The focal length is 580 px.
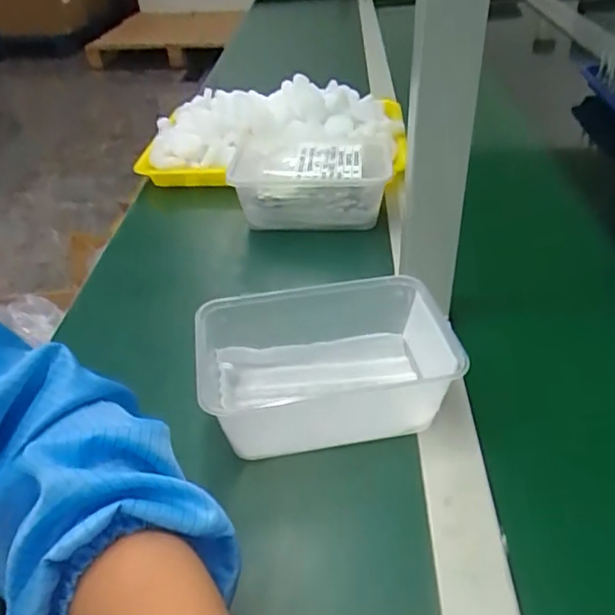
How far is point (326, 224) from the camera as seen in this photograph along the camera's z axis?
604 mm

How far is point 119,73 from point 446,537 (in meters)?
2.705

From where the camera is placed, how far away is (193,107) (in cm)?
75.3

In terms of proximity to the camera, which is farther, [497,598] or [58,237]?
[58,237]

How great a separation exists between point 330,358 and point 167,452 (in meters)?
0.182

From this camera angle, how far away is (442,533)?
34.1 cm

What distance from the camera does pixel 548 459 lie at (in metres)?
0.548

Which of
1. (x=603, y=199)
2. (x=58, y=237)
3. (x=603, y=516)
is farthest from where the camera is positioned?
(x=58, y=237)

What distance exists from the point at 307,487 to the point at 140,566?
0.164 metres

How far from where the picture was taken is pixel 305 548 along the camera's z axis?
14.52 inches

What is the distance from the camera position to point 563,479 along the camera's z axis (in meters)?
0.557

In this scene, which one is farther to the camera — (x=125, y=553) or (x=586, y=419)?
(x=586, y=419)

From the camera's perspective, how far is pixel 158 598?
222mm

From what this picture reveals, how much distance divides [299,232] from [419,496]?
1.058 feet

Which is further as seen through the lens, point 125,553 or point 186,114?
point 186,114

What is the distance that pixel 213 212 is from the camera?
669 mm

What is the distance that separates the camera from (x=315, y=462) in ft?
1.270

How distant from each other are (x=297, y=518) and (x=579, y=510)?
33.7 centimetres

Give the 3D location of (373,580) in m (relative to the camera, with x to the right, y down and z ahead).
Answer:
(0.040, 0.167, 0.355)

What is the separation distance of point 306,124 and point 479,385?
364 millimetres

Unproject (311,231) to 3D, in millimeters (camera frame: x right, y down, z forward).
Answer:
(4, -80, 606)

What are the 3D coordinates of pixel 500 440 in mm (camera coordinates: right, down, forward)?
(180, 124, 541)

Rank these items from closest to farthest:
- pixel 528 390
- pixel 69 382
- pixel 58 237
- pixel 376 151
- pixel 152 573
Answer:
pixel 152 573 → pixel 69 382 → pixel 528 390 → pixel 376 151 → pixel 58 237
